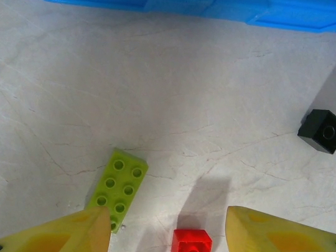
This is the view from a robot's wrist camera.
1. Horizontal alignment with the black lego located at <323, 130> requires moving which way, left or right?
Right, that's it.
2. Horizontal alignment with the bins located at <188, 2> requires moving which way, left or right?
Right, that's it.
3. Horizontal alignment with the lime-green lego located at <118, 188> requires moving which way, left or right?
Left, that's it.
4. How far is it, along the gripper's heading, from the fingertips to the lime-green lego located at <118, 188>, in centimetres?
8.8 cm.
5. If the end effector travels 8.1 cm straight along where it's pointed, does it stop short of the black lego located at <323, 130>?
yes
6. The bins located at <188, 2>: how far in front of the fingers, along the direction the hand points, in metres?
Roughly 0.112 m ahead of the tips.
